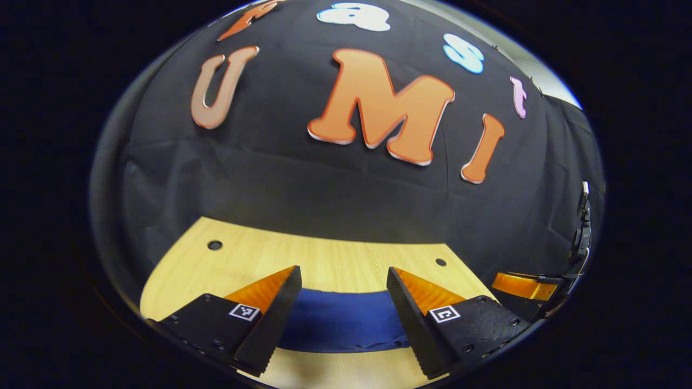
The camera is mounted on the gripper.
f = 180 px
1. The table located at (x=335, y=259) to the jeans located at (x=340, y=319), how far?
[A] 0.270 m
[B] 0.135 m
A
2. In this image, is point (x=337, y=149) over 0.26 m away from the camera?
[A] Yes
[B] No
A
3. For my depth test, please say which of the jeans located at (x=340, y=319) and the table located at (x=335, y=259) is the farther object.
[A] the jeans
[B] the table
B
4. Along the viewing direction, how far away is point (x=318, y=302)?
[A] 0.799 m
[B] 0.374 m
B
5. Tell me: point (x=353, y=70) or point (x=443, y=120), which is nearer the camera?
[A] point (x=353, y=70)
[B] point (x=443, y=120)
A
